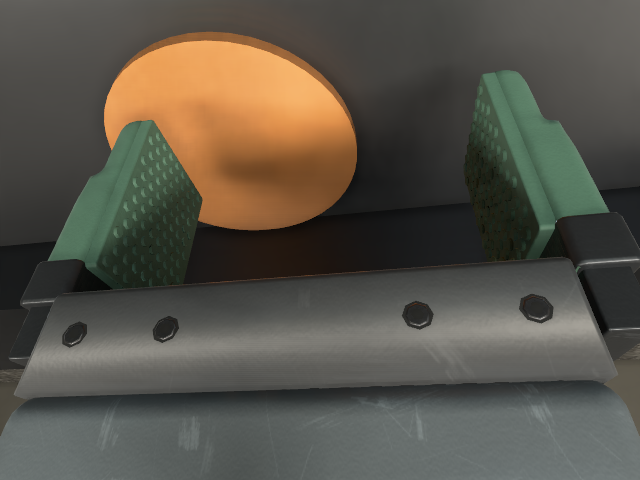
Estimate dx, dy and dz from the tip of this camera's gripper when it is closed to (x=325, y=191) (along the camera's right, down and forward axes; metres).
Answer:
(0.003, 0.009, 0.043)

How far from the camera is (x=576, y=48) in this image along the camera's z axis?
0.403ft

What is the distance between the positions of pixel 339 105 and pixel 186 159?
6.5cm

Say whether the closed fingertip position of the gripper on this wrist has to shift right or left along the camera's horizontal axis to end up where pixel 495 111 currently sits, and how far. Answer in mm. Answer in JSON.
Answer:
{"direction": "right", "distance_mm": 44}

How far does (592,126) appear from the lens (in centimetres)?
14.7

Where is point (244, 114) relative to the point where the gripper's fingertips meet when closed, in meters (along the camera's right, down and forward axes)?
(-0.026, -0.014, 0.010)

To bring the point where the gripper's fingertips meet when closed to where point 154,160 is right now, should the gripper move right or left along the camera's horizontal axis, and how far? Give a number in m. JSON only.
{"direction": "left", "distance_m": 0.049}

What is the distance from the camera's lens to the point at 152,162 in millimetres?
117

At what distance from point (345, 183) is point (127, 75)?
8.8 centimetres

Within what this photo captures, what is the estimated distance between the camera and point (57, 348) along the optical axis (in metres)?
0.071

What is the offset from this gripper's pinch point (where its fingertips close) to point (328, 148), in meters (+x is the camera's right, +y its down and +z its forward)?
(0.004, -0.005, 0.022)

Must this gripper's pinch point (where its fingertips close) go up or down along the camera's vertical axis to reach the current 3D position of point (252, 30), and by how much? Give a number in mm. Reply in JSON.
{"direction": "up", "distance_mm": 33}

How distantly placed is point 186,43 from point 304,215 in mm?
88

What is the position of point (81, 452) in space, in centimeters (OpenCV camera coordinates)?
(-3.6, 3.2, 5.9)

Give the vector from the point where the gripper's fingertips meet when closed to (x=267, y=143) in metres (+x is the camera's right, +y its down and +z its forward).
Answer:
(-0.019, -0.006, 0.021)

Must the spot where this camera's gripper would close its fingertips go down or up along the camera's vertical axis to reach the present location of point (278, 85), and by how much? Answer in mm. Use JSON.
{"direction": "up", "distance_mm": 20}

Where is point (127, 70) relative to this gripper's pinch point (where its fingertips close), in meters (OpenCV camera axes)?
(-0.061, -0.024, -0.003)

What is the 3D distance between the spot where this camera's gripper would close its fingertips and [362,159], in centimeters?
3.9

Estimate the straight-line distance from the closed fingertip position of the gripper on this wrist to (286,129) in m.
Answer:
0.021

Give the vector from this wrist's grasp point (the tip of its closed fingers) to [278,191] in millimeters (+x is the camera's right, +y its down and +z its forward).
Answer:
(-17, 9, 43)
